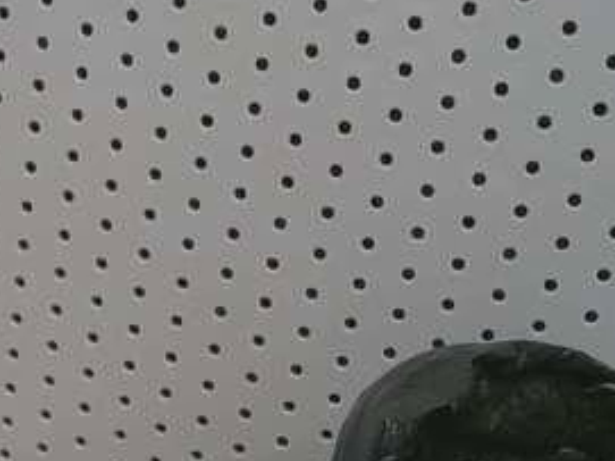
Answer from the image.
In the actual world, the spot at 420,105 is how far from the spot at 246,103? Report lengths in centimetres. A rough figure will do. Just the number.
7

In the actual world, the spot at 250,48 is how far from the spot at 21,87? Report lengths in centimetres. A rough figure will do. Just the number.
10

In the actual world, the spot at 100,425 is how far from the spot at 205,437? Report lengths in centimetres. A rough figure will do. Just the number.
5

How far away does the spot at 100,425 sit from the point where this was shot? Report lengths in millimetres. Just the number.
413

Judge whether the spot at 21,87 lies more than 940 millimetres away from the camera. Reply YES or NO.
NO

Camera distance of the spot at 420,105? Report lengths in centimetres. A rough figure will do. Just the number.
36

